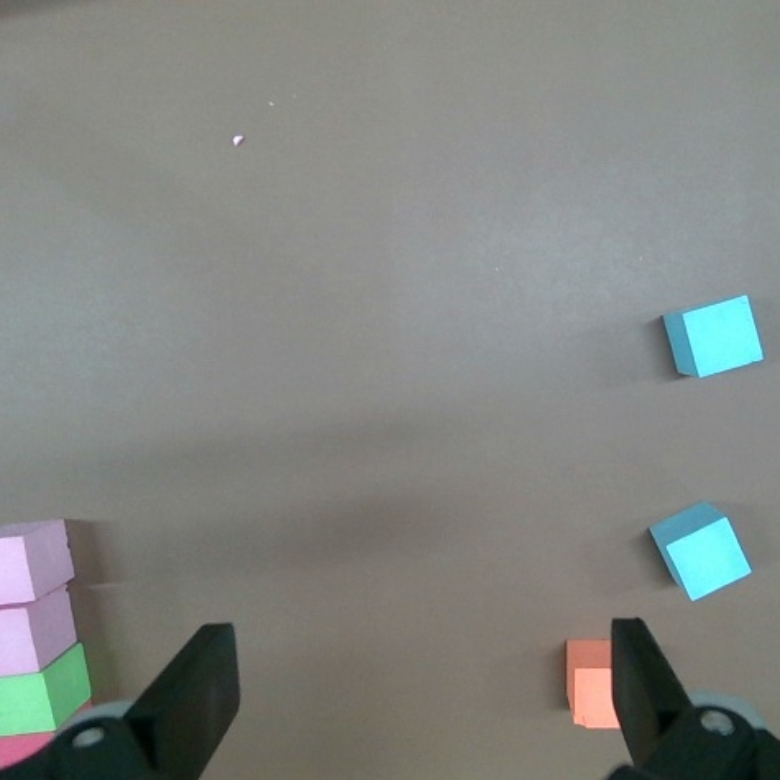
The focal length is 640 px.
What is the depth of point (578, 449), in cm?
62.0
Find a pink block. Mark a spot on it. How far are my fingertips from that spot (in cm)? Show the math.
Where the fingertips would meet: at (426, 628), depth ≈ 16.4 cm
Pink block: at (17, 562), depth ≈ 57.5 cm
Ahead = object depth - fingertip depth = 57.5 - 16.4 = 41.1 cm
Right of the fingertips ≈ -40.2 cm
Down from the fingertips ≈ 9.2 cm
Total distance = √(ahead² + right² + down²) = √(41.1² + (-40.2)² + 9.2²) = 58.2 cm
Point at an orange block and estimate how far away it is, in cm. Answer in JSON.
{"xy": [590, 702], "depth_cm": 58.5}
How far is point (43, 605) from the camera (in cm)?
60.1
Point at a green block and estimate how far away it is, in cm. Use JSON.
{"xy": [32, 702], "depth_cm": 58.8}
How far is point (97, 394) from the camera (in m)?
0.619
